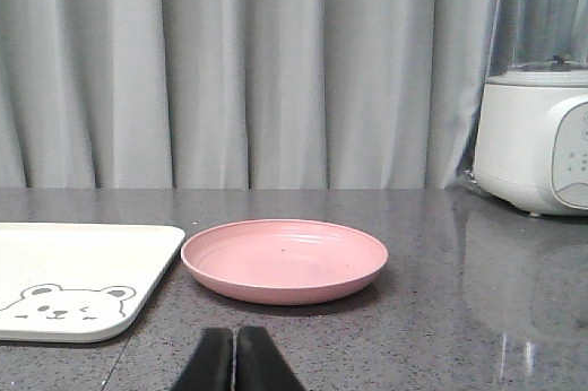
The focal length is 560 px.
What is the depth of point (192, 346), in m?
0.422
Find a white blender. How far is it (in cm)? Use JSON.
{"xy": [536, 147], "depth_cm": 69.1}
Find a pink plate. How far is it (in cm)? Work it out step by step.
Location: (270, 262)
Edge pixels: (184, 262), (385, 262)
Span in the image = 385 − 184 = 201 px
Actual span ≈ 18.9 cm
Depth = focal length × actual span / span in the image = 560 × 18.9 / 201 = 52.7 cm
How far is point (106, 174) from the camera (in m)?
0.955
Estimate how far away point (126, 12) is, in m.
0.858
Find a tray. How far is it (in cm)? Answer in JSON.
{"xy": [53, 283], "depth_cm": 53.4}
